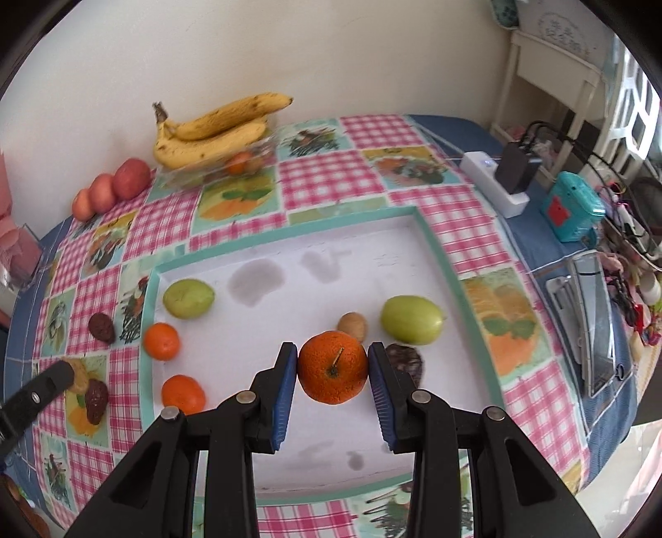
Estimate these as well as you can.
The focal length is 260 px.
**Question:** depth from camera for pixel <354, 388>
A) 10.4cm B) 5.4cm C) 20.3cm D) 39.3cm
**Answer:** A) 10.4cm

**Question:** Estimate, in the real 3D scene, the distance from pixel <339, 375> to pixel <396, 166>.
A) 97.0cm B) 30.5cm C) 54.4cm
**Answer:** B) 30.5cm

**Question:** So how far away from us is pixel <520, 426> in this picture?
A) 37.4cm B) 9.9cm C) 24.0cm D) 15.4cm
**Answer:** D) 15.4cm

**Question:** Hey, which is nearer the camera, pixel <402, 163> or pixel <339, 375>?
A) pixel <402, 163> B) pixel <339, 375>
**Answer:** B) pixel <339, 375>

**Question:** How far are pixel <402, 163> and pixel <520, 426> from each other?
A) 54.1cm B) 34.8cm C) 22.3cm D) 14.3cm
**Answer:** B) 34.8cm

